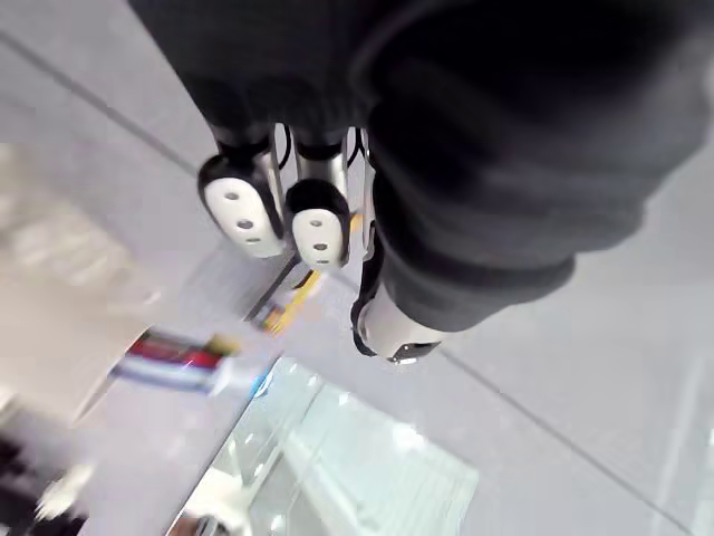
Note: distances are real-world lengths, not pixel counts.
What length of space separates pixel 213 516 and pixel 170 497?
8.3cm

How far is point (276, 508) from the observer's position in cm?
64.4

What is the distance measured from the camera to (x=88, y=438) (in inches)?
20.11

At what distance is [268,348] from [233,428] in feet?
0.51

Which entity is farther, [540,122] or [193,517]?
[193,517]

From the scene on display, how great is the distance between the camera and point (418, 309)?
0.282 feet

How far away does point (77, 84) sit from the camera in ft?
1.79

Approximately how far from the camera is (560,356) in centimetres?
79.7

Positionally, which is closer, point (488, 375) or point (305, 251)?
point (305, 251)

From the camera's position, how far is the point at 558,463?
31.39 inches

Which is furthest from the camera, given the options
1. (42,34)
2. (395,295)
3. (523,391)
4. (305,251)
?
(523,391)

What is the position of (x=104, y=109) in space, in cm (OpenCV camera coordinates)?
(-44.5, -29.0, 56.1)

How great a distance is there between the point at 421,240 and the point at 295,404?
674 millimetres

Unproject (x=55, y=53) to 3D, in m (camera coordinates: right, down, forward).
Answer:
(-0.512, -0.375, 0.533)

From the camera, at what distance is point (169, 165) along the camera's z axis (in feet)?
1.97

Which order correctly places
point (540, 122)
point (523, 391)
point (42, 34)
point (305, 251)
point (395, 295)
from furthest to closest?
point (523, 391) > point (42, 34) > point (305, 251) > point (395, 295) > point (540, 122)

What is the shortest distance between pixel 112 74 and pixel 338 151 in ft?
2.32

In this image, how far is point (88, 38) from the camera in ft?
1.82

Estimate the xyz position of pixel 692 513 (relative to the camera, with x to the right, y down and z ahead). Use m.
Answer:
(0.897, 0.638, 0.894)

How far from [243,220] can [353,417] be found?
682 millimetres

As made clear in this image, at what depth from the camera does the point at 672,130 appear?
0.04 metres

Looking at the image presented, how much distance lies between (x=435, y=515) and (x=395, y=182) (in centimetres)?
92.3
